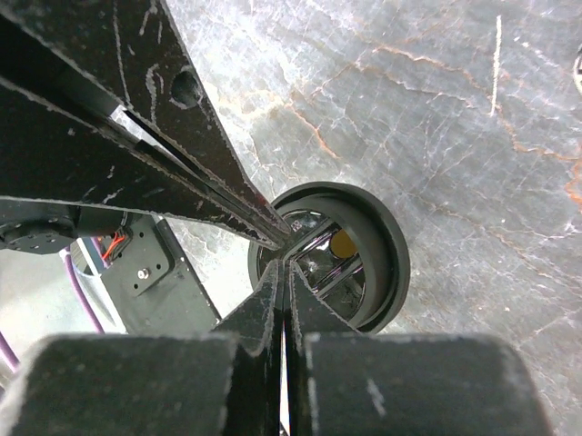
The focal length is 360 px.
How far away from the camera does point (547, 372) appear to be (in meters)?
0.24

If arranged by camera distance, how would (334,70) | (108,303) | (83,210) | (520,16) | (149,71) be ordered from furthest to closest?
(108,303) > (83,210) > (334,70) > (520,16) > (149,71)

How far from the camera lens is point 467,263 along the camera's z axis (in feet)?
0.86

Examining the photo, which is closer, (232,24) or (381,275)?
(381,275)

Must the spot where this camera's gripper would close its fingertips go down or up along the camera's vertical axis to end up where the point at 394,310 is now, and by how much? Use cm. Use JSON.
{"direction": "down", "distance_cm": 2.3}

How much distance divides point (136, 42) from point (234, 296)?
303mm

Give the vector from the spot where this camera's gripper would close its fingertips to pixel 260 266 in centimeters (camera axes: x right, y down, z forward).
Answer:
(-1.4, 0.5, 4.3)

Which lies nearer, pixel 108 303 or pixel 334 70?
pixel 334 70

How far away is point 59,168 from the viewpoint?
66 millimetres

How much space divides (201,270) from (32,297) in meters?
0.28

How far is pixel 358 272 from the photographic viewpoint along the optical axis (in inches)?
6.78

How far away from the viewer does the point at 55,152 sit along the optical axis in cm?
6.3

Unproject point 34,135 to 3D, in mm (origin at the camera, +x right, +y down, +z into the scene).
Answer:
(-42, -14, 58)

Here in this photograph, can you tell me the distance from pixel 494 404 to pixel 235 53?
1.178ft

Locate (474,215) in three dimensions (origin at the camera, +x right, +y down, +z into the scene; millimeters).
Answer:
(135, -2, 259)

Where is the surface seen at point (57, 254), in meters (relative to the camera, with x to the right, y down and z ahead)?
(-0.294, 0.046, 0.447)

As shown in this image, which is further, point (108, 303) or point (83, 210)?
point (108, 303)

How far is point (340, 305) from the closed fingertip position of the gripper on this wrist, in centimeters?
4.3

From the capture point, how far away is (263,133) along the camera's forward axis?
327mm

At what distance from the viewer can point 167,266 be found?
1.194 ft

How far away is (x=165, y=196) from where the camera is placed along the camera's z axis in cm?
9.2

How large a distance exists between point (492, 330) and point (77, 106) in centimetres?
28.6

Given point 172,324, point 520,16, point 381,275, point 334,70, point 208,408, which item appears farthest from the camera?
point 172,324

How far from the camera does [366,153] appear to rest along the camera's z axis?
28.9 centimetres

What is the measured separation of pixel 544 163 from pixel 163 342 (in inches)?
11.12

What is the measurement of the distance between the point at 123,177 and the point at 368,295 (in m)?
0.12

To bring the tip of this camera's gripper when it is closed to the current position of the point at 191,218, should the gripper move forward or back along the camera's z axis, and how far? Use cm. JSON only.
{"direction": "back", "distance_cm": 4.7}
